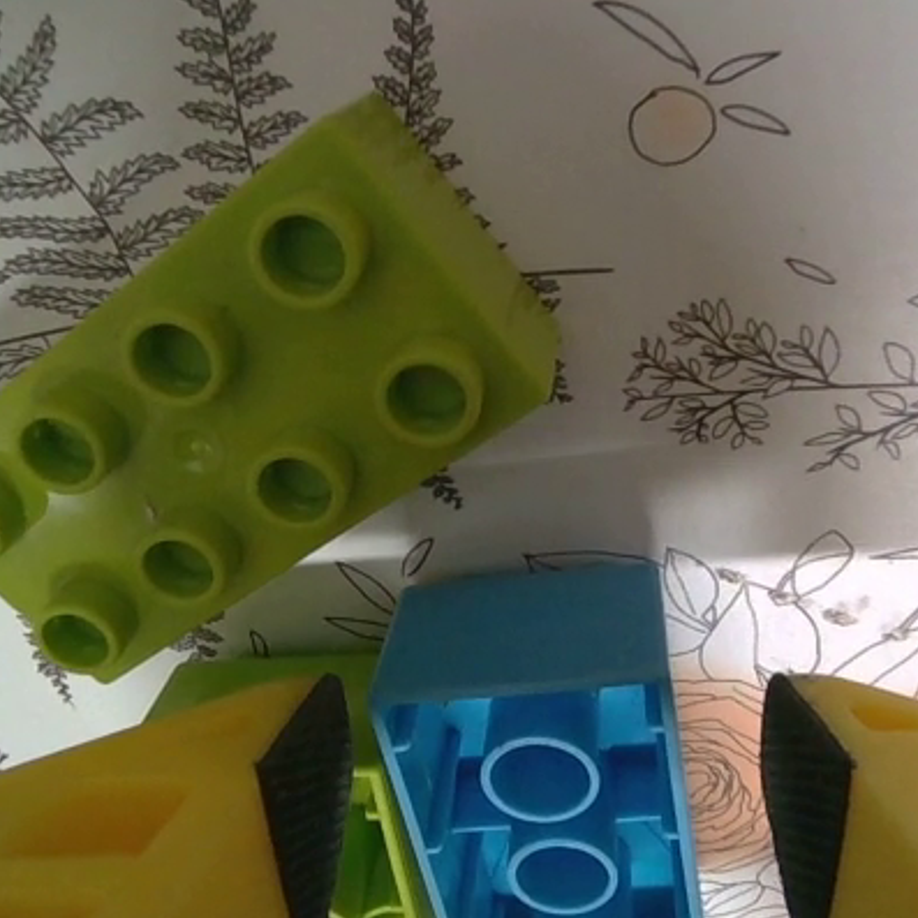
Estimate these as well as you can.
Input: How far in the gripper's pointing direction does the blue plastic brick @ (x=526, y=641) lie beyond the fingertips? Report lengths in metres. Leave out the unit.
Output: 0.007
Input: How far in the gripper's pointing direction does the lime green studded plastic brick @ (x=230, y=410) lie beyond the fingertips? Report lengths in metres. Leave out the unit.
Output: 0.005
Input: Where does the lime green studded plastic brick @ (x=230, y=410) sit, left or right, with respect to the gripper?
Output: left
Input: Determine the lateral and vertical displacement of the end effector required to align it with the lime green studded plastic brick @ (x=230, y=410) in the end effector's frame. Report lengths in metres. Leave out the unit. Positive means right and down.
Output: (-0.031, -0.033)
